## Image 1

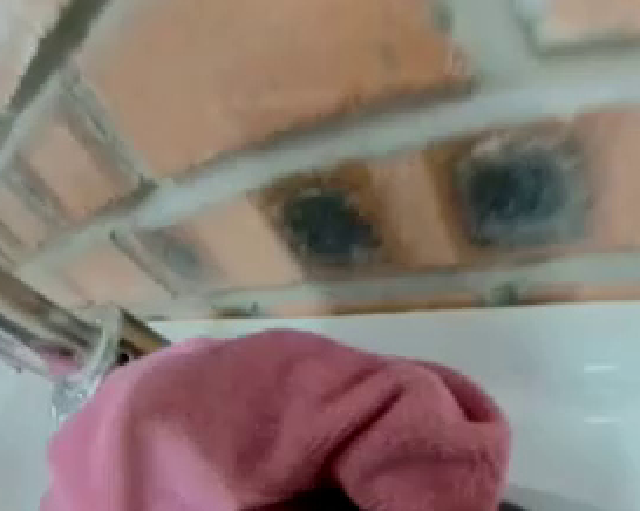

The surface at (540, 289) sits 4.2 inches from the camera.
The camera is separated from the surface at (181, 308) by 8.1 inches.
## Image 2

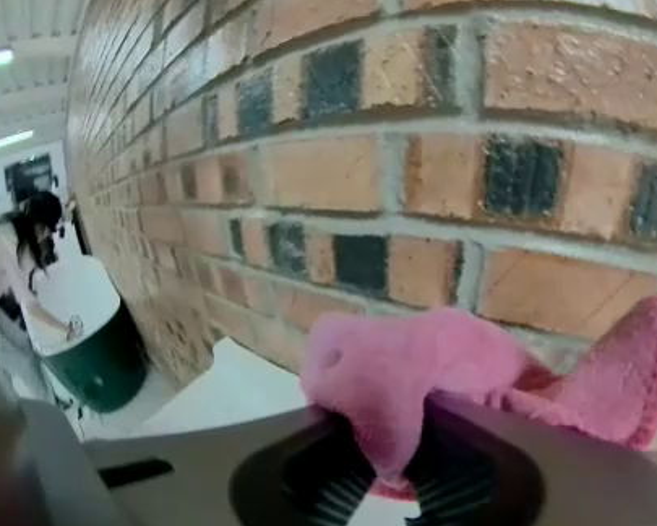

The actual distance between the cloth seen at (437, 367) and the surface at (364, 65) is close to 6.5 inches.
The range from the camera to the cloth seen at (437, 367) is 3.3 inches.
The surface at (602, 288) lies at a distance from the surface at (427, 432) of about 4.8 inches.
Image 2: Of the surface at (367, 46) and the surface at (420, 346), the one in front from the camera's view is the surface at (420, 346).
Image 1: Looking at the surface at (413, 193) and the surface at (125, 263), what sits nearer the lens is the surface at (413, 193).
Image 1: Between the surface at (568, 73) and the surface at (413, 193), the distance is 2.0 inches.
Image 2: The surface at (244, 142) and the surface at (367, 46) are 5.1 inches apart.
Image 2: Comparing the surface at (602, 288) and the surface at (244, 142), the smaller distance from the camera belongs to the surface at (602, 288).
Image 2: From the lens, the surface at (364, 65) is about 4.8 inches away.
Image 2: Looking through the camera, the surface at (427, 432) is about 3.0 inches away.
